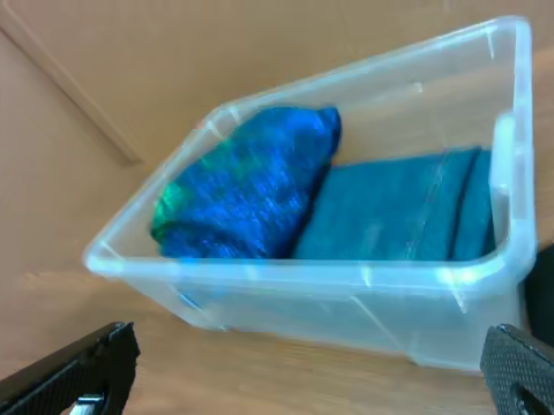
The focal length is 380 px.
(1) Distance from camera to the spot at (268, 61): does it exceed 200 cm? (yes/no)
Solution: No
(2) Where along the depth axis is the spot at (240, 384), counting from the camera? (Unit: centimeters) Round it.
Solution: The depth is 35 cm.
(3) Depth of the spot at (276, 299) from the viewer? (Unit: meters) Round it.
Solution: 0.28 m from the camera.
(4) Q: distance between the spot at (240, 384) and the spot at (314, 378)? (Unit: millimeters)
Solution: Just about 77 mm.
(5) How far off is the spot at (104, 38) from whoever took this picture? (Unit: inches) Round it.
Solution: Close to 32 in.
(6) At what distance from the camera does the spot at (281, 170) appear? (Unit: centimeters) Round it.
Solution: 37 cm or so.
